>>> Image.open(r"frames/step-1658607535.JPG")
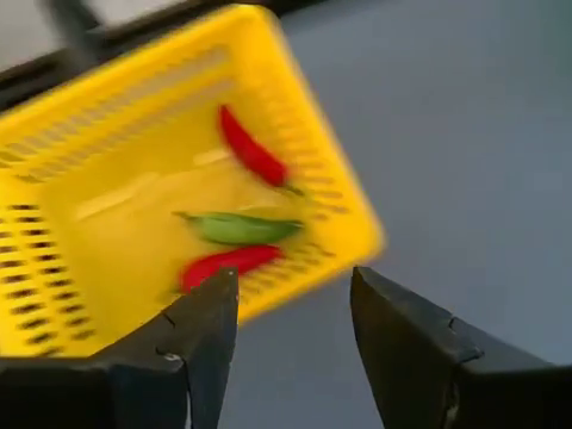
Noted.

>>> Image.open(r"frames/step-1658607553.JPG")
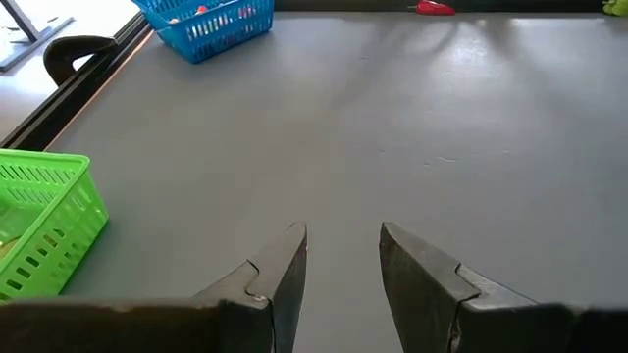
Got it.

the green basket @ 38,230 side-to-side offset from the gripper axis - Left by 6.7 inches
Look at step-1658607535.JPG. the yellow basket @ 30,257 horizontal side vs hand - Left
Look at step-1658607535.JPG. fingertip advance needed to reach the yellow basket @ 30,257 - 2.8 inches
